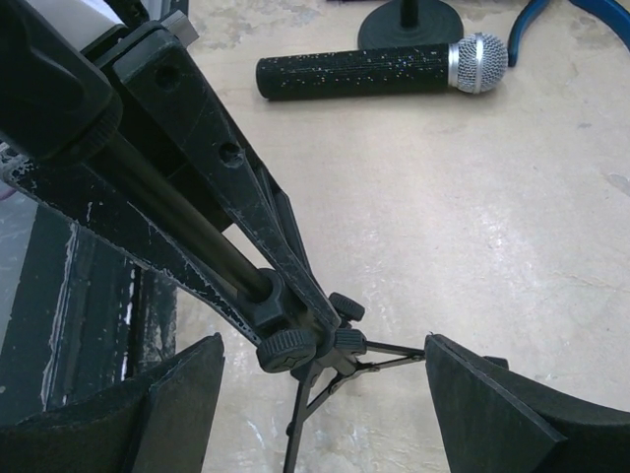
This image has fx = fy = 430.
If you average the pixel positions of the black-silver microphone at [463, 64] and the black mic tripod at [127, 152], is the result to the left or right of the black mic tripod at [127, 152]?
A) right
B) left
A
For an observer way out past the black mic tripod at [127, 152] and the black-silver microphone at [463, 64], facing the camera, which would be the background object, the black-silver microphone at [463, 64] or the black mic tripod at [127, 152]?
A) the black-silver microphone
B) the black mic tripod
B
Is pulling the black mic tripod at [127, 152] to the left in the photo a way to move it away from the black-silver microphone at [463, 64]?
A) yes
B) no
A
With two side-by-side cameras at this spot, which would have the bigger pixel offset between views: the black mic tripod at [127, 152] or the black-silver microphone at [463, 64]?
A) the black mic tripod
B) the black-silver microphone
A
